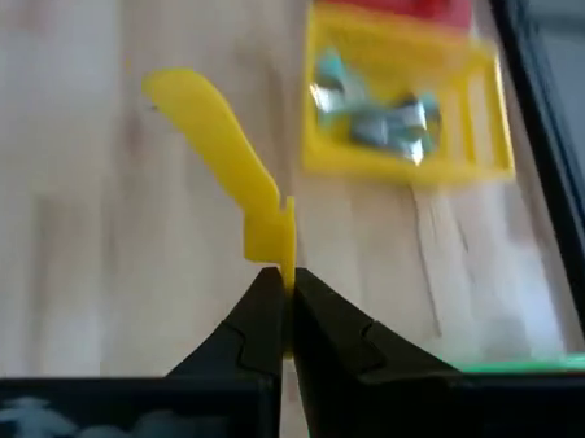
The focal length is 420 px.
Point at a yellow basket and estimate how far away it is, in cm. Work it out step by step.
Pixel: (409, 57)
Opposite edges: (401, 180), (420, 22)
Size in pixels = √((420 - 401)² + (180 - 22)²) = 159 px
Physical size ≈ 11.8 cm
Depth = focal length · physical size / size in pixels = 420 · 11.8 / 159 = 31.2 cm
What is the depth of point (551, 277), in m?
0.333
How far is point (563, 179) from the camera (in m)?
0.348
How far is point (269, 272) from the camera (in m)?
0.101
